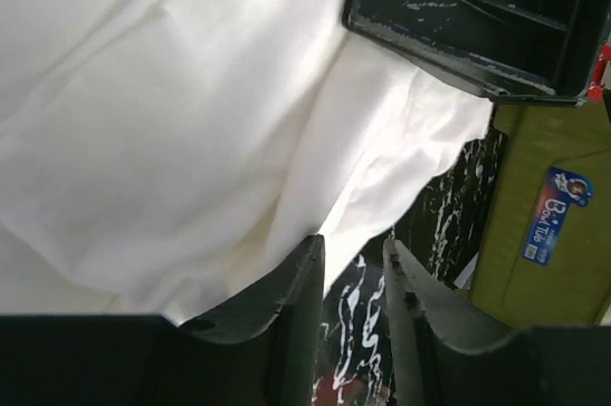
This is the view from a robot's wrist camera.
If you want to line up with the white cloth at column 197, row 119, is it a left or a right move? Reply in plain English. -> Left.
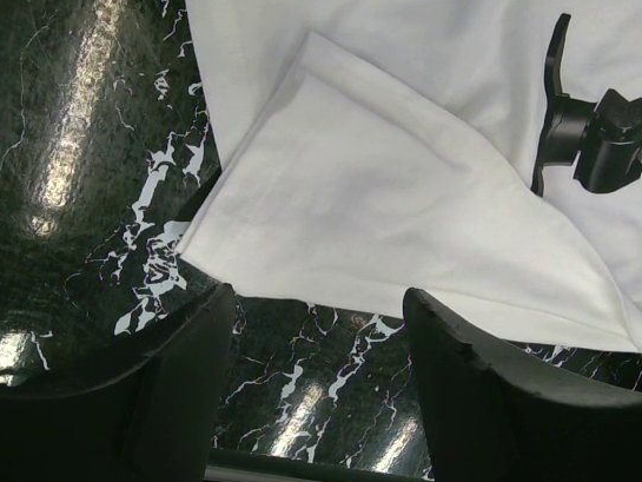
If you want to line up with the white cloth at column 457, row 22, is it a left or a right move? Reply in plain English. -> Right.
